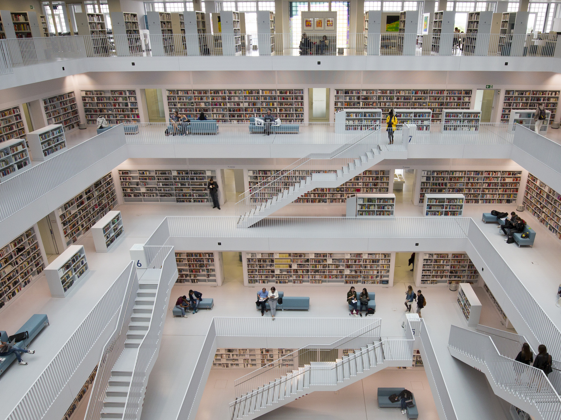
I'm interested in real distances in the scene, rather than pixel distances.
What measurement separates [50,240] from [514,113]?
53.4ft

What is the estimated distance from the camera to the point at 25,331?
956 cm

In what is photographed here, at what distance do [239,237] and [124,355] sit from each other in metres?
5.12

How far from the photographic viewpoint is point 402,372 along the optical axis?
45.5ft

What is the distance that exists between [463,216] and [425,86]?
5164 millimetres

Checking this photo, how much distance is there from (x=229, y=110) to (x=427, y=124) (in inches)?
299

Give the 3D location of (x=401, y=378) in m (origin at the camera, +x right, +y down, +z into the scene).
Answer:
(3.98, 5.50, 13.66)

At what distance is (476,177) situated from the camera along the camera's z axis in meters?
15.6

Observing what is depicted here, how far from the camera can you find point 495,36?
47.3 ft

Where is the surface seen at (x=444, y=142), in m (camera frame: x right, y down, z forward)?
(5.51, -2.25, 13.90)

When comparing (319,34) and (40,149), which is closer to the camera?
(40,149)

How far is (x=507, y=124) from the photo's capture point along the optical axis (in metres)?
15.4

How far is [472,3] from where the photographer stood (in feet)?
62.8

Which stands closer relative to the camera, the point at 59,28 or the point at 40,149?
the point at 40,149

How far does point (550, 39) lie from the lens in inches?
559

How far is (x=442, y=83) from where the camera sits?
52.4ft

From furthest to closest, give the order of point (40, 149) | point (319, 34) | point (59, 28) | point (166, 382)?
point (59, 28) → point (319, 34) → point (40, 149) → point (166, 382)

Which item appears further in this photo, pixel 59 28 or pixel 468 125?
pixel 59 28

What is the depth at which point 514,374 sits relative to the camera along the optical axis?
792cm

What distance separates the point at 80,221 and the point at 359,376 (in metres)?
10.3

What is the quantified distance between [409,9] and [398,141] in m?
8.98

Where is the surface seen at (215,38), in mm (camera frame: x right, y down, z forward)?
(-2225, -6019, 15220)

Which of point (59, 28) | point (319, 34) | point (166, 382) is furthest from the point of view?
point (59, 28)
